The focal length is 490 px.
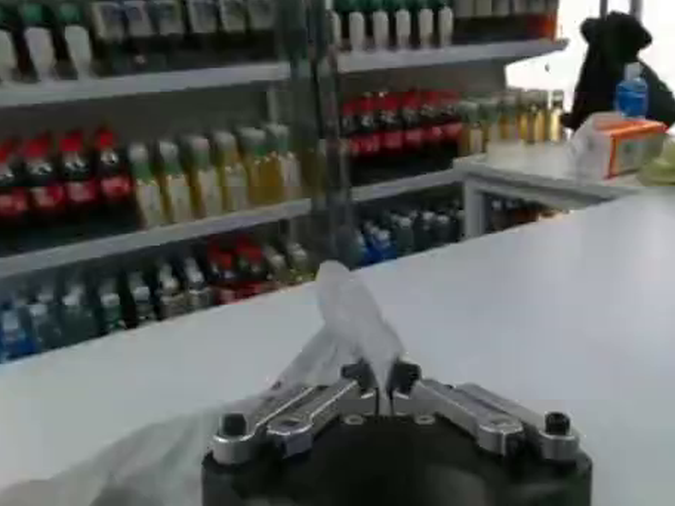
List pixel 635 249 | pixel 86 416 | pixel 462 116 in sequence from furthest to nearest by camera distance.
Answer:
pixel 462 116, pixel 635 249, pixel 86 416

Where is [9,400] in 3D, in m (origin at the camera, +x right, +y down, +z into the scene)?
(-0.271, 0.122, 0.408)

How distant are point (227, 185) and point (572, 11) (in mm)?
1942

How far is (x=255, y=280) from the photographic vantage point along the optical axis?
1.348 m

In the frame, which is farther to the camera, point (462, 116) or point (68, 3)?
point (462, 116)

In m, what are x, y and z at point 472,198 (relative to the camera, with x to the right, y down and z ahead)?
(0.377, -0.150, 1.348)

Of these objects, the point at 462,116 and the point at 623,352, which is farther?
the point at 462,116

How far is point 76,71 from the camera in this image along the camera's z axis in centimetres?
110.9

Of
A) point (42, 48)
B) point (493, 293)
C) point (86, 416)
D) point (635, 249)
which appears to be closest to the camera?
point (86, 416)

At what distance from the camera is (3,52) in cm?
104.5

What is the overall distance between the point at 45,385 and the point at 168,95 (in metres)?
1.224

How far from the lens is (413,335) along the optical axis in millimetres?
441

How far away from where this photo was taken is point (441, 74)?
1801mm

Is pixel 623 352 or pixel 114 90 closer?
pixel 623 352

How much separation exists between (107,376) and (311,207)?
96.4 centimetres

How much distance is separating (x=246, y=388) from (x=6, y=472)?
163mm

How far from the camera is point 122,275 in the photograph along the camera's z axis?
1375 millimetres

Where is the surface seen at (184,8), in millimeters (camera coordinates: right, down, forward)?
(-366, -586, 1172)

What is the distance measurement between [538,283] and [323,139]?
2.626 feet

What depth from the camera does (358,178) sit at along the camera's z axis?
55.95 inches

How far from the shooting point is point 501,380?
1.177 feet

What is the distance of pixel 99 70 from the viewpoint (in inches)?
44.72

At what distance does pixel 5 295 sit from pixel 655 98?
183.3 cm
